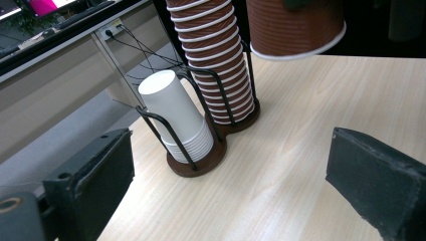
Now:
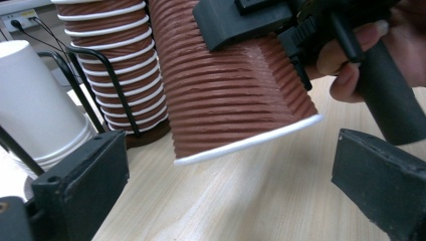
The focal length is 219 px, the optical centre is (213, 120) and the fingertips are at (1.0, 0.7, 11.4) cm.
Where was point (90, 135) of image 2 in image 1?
[206, 126]
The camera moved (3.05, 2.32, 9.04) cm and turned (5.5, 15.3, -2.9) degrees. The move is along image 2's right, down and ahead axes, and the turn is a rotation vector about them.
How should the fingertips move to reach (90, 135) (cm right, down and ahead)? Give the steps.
Match in image 1: (206, 126)
Lens distortion: small
With the camera's turn undone = (206, 126) rotated by (-5.5, -15.3, 2.9) degrees = (144, 146)
Parallax in x = 144 - 90 = 54 px
Pixels from centre = 144 - 213 = -69 px
Depth = (focal length * move right - pixels from centre * move ahead) / parallax = (219 * 3.05 - (-69) * 9.04) / 54 = (667.95 - (-623.76)) / 54 = 1291.71 / 54 = 23.9 cm
Right of the camera = (x - centre x) * depth / focal length = (90 - 213) * 23.9 / 219 = -13.4 cm
Down from the camera = (y - centre y) * depth / focal length = (135 - 120) * 23.9 / 219 = 1.6 cm
From the fingertips = (right, down, depth) - fingertips = (-13.4, 1.6, 23.9) - (1.0, 0.7, 11.4) = (-14.4, 0.9, 12.5) cm
Between the fingers? no
